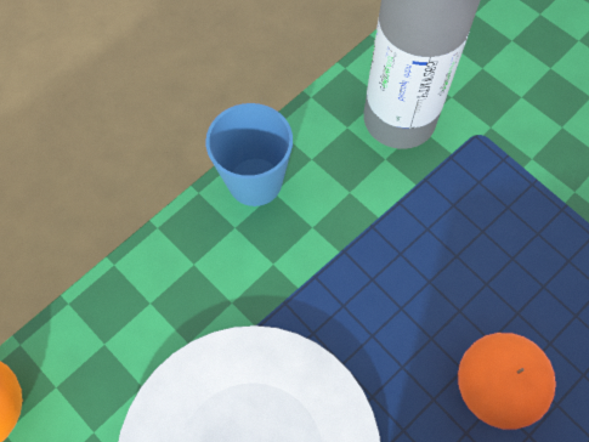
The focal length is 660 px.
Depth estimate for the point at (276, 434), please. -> Around 55.7 centimeters.
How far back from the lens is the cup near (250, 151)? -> Around 64.9 centimeters.
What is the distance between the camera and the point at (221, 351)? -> Around 57.4 centimeters.
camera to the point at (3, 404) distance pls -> Around 52.1 centimeters.
